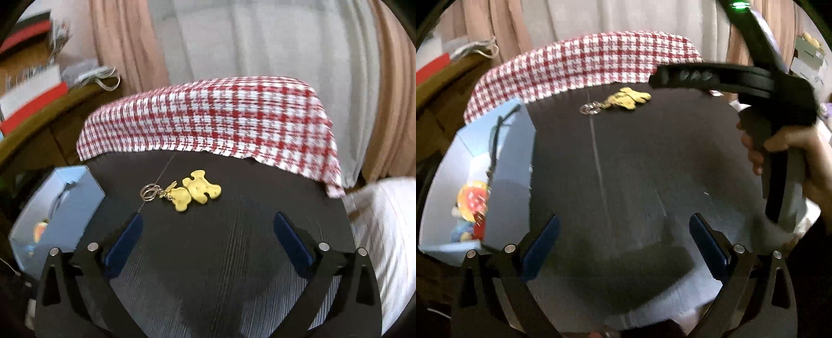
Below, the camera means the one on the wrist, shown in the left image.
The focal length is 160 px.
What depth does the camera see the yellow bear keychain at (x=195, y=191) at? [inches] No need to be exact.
9 in
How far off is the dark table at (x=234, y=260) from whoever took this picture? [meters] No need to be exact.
0.15 m
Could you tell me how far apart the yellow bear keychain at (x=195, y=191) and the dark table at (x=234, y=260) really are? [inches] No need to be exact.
4 in
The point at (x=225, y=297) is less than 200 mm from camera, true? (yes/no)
Yes
